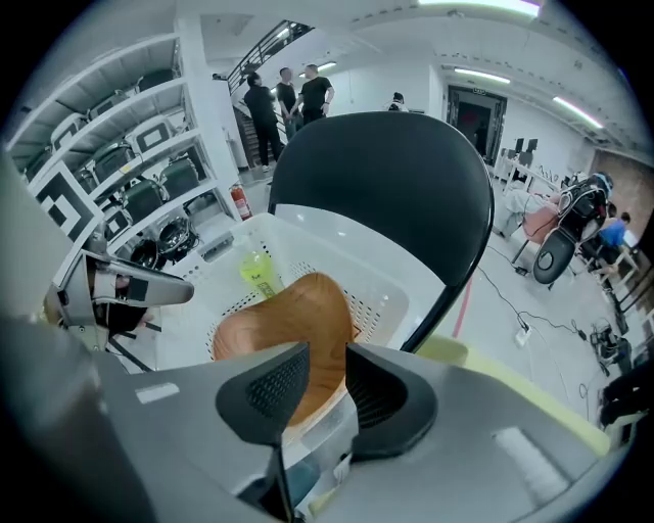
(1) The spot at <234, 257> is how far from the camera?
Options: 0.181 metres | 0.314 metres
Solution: 0.314 metres
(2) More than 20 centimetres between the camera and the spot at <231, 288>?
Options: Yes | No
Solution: Yes
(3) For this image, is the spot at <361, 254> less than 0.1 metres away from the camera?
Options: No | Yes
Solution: No
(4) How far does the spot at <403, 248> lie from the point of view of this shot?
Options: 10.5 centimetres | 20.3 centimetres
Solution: 20.3 centimetres
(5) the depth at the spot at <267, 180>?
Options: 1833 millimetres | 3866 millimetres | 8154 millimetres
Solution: 1833 millimetres
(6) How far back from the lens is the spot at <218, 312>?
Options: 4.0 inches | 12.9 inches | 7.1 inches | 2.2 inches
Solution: 12.9 inches
